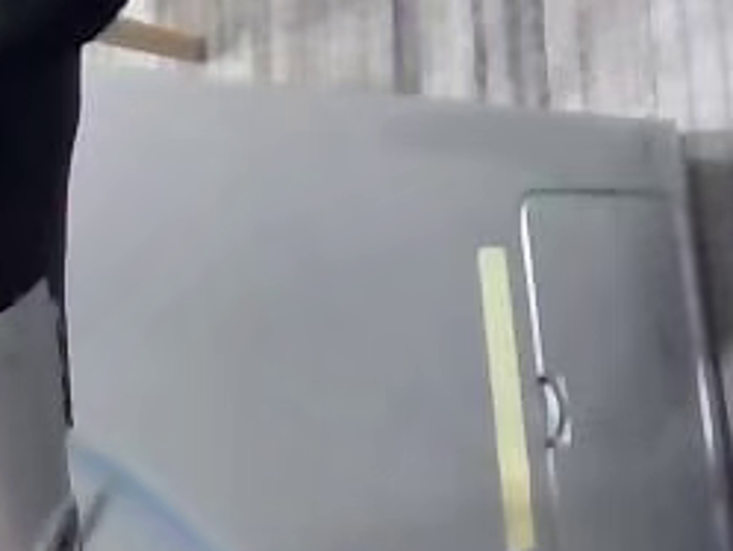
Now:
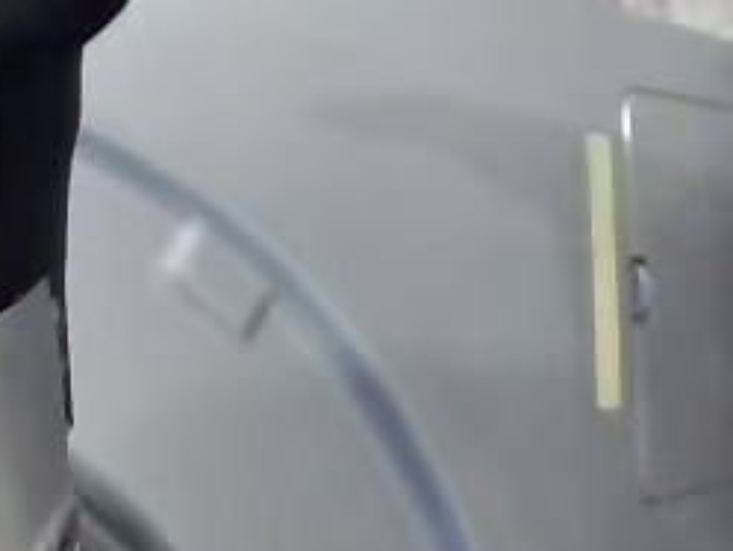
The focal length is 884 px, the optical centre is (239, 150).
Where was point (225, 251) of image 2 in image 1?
hidden
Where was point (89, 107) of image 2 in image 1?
out of view
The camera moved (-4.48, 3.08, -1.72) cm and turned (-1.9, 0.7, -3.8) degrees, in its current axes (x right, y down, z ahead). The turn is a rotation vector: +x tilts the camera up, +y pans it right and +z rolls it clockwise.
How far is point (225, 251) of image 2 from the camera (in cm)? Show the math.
Match in image 1: hidden, so can't triangulate
Depth ≈ 22.5 cm
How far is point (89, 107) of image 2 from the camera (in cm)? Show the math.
Match in image 1: out of view, so can't triangulate
Depth ≈ 20.6 cm
